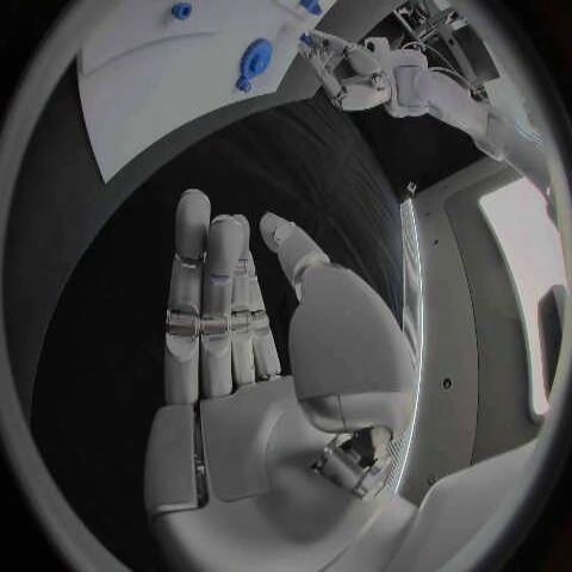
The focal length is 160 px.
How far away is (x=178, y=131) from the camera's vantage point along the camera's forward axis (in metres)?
0.172
